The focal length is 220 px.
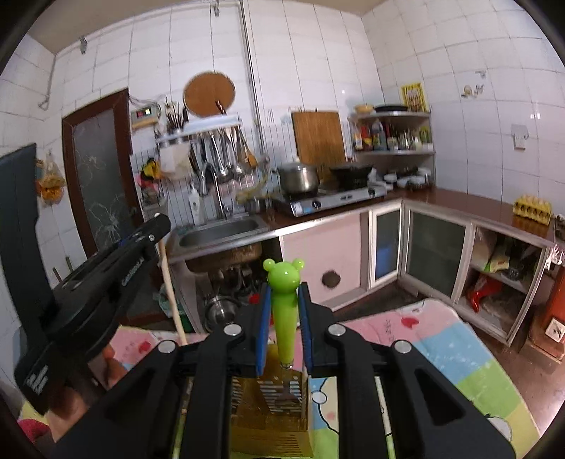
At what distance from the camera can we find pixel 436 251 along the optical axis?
45.90 inches

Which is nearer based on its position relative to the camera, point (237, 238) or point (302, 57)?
point (237, 238)

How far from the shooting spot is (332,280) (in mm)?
1362

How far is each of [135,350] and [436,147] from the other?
219.2 cm

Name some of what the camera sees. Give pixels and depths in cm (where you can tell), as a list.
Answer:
- green bear-handled fork (283, 300): 11.4 cm
- yellow slotted holder (272, 417)

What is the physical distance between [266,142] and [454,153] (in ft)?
4.95

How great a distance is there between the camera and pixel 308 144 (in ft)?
5.21

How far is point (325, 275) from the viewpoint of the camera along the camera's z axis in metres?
1.34

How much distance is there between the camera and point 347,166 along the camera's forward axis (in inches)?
51.98

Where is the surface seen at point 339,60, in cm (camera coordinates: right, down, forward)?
(52.1, -157.6, 149.2)

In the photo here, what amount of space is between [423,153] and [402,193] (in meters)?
0.46

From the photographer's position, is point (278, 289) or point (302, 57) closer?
point (278, 289)

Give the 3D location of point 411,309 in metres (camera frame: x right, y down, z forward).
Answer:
(0.280, 0.171, 0.395)

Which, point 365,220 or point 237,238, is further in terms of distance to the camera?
point 365,220

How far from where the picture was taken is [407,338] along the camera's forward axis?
12.81 inches

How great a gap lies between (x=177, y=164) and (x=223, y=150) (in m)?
0.33

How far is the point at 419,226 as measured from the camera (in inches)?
49.79

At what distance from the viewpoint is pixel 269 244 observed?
1186mm
